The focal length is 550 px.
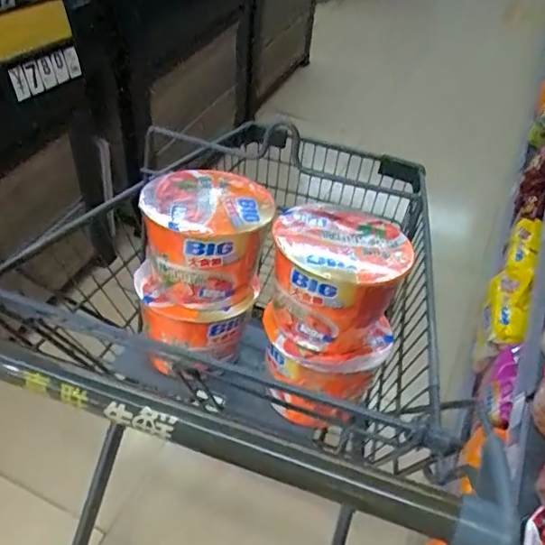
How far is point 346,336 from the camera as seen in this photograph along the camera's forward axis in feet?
1.869

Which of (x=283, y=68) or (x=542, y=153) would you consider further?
(x=283, y=68)

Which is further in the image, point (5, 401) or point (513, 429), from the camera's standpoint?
point (5, 401)

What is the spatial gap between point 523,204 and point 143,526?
52.47 inches

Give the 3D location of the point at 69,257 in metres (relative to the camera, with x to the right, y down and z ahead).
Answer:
(-0.266, -0.019, 0.716)

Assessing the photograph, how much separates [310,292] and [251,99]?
197.5 cm

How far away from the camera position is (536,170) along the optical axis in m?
1.676

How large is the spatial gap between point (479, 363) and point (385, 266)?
86.9 centimetres

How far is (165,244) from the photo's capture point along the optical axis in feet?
1.858

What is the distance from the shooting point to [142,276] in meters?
0.657

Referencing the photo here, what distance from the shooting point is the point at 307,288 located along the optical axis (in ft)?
1.751

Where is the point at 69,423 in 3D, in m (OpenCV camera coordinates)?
(-0.526, 0.391, 1.414)

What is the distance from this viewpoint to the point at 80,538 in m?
1.020

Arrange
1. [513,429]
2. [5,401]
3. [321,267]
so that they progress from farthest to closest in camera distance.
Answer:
[5,401], [513,429], [321,267]

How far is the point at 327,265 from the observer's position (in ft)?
1.712

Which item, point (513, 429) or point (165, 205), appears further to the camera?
point (513, 429)

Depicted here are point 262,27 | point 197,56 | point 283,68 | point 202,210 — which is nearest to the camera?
point 202,210

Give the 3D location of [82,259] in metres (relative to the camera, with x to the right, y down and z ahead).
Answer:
(-0.255, -0.018, 0.735)

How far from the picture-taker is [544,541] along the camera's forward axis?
71.2 cm

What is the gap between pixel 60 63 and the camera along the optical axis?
1.084 m

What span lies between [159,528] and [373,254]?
95.2 cm

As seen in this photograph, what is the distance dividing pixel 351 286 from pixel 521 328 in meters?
0.878

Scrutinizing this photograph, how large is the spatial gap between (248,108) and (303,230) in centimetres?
193.9
